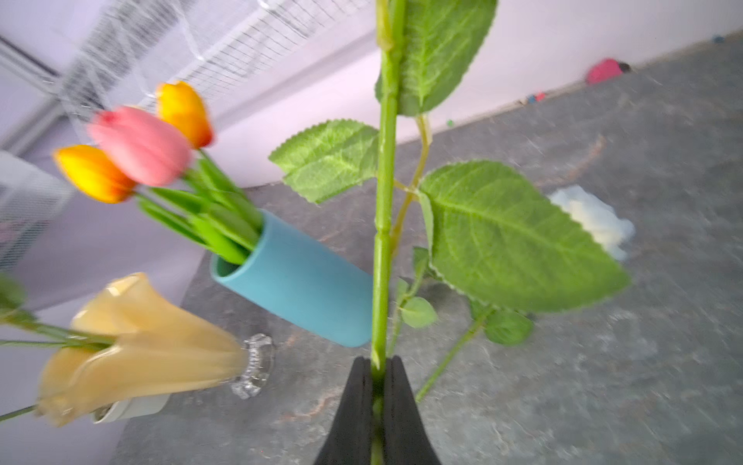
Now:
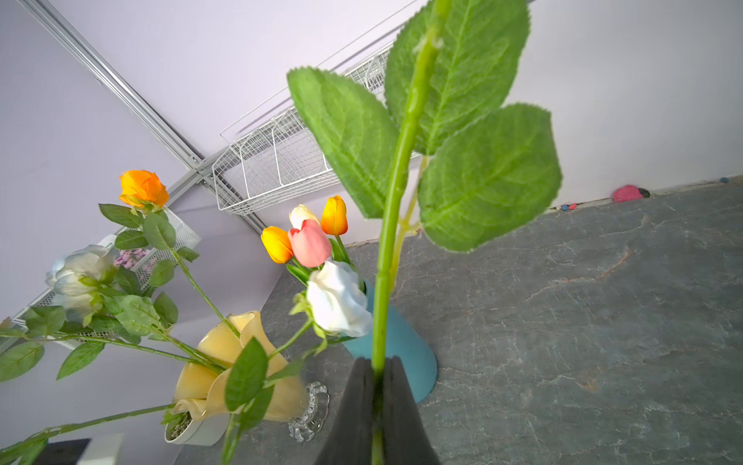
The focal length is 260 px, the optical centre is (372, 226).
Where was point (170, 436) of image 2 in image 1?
[98, 416]
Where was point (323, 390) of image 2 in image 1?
[267, 341]
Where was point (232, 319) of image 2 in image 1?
[112, 286]
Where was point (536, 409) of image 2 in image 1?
[492, 333]
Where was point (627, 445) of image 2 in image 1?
[589, 360]
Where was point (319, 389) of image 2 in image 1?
[263, 342]
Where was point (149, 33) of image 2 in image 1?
out of view
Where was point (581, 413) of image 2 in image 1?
[541, 332]
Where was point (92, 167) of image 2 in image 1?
out of view
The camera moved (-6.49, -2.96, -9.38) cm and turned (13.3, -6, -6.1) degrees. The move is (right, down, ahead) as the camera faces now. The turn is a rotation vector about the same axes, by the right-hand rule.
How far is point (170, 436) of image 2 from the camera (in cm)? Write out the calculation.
Match in image 1: (98, 416)
Lens distortion: small, but non-square pixels can throw off triangulation
Estimated depth: about 51.9 cm
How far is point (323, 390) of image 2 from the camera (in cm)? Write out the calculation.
Match in image 1: (267, 341)
Lens distortion: small, but non-square pixels can throw off triangulation
Estimated depth: about 50.8 cm
